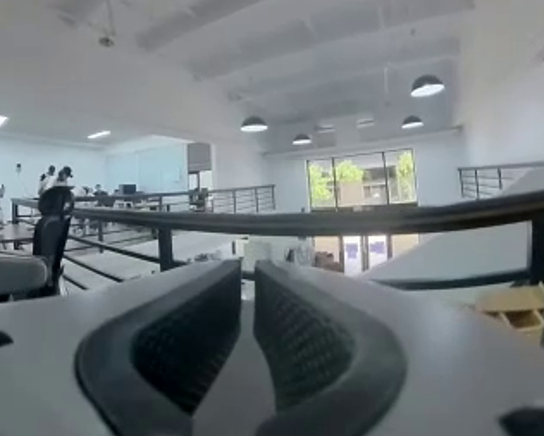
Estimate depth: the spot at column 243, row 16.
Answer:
around 3.240 meters
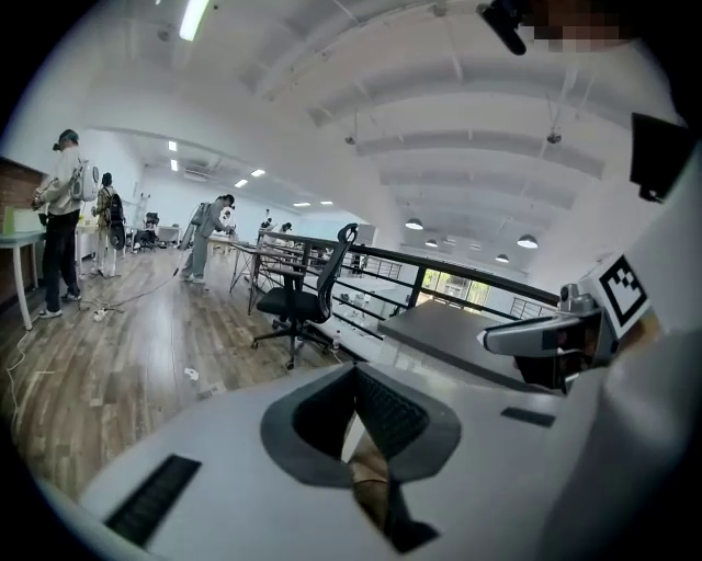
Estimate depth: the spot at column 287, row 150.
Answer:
around 2.655 meters
